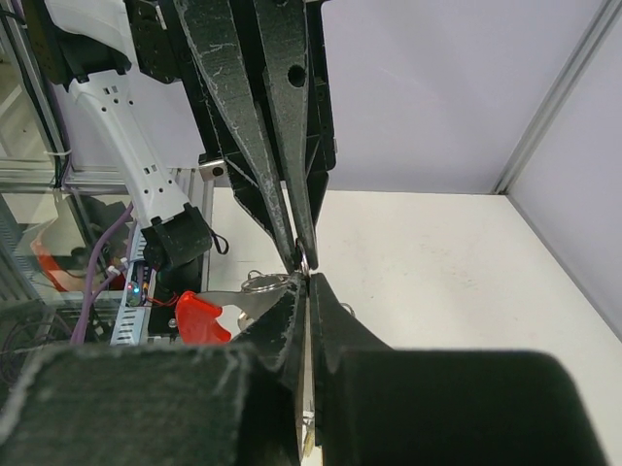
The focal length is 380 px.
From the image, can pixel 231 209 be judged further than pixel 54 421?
Yes

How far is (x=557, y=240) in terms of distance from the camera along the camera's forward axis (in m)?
0.813

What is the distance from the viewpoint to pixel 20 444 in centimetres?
2.9

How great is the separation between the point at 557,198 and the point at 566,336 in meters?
0.321

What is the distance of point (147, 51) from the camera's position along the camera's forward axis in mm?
294

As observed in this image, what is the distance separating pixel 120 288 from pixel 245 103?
0.544 m

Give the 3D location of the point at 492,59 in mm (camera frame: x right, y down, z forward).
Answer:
(354, -347, 739)

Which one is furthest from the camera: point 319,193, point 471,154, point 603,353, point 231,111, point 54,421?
point 471,154

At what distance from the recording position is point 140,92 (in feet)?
2.280

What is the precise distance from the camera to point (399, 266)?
70.4 centimetres

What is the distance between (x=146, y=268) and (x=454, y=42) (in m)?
0.688

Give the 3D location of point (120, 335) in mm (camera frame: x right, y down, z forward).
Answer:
(-270, 141, 530)

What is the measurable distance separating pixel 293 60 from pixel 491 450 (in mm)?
158

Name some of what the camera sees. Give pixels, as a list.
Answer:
- thin silvery wire keyring (303, 259)

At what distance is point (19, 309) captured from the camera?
0.772m

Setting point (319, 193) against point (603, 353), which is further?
point (603, 353)

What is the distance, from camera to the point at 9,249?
842mm

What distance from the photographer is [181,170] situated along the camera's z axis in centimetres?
81.3
